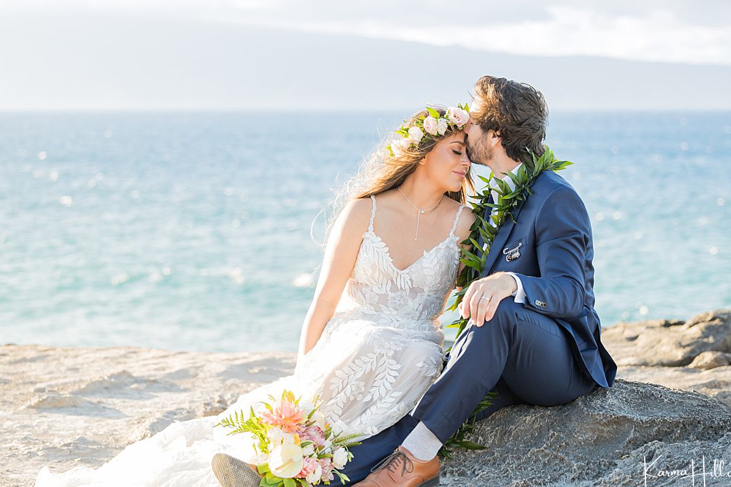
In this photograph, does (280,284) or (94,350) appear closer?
(94,350)

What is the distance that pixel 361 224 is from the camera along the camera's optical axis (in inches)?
183

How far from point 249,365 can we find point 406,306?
414 cm

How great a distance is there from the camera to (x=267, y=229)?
2342cm

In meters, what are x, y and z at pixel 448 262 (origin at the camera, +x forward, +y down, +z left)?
(4.58, 0.10, -0.44)

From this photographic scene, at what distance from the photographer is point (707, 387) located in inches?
264

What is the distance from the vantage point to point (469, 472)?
3.88m

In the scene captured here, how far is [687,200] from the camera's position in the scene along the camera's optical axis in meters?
30.0

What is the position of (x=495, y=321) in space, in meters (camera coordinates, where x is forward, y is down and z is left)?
(3.65, 0.33, -0.55)

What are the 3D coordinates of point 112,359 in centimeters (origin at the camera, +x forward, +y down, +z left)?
(867, 116, 252)

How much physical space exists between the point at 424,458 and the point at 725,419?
1.46 metres

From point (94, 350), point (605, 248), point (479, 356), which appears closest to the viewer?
point (479, 356)

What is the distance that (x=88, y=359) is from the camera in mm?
8634

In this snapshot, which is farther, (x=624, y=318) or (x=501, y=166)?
(x=624, y=318)

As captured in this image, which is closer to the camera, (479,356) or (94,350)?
(479,356)

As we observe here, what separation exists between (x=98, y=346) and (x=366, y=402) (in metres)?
10.2

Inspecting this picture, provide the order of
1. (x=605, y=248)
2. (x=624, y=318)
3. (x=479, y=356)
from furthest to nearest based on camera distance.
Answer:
1. (x=605, y=248)
2. (x=624, y=318)
3. (x=479, y=356)

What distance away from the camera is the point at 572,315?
3.83 m

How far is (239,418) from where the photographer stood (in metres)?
4.05

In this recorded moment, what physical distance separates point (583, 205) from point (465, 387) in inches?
42.8

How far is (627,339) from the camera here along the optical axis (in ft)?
30.1

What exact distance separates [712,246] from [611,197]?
10322 mm

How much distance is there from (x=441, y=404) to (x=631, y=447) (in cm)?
89
